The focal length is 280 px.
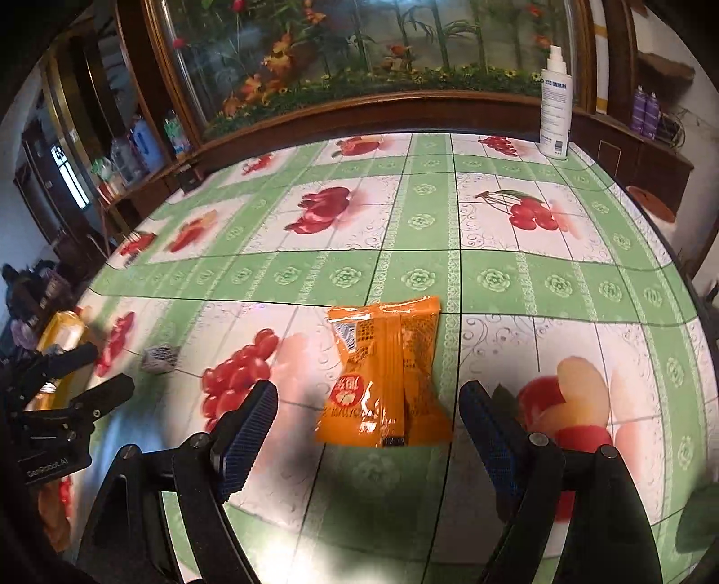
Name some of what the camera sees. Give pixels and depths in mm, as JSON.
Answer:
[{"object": "orange snack pouch", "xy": [386, 377], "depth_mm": 117}]

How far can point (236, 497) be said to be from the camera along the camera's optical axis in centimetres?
10.9

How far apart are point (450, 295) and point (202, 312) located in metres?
0.19

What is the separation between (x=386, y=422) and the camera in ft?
0.35

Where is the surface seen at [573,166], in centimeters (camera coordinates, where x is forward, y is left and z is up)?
(25.6, -27.7, 19.2)

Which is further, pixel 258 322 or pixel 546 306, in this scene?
pixel 258 322

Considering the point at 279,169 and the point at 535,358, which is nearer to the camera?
the point at 535,358

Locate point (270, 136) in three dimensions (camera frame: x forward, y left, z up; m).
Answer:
(0.974, 0.418, 0.746)

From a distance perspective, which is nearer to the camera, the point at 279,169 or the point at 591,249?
the point at 591,249

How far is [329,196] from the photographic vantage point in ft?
0.91

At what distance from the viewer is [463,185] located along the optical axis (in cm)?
24.8

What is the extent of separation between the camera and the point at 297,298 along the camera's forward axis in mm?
190

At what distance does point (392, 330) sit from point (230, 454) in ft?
0.30

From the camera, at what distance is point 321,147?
397 millimetres

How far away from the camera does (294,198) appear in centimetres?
29.5

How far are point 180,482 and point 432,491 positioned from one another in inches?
3.93

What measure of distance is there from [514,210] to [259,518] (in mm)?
290

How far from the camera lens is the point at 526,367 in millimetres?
128
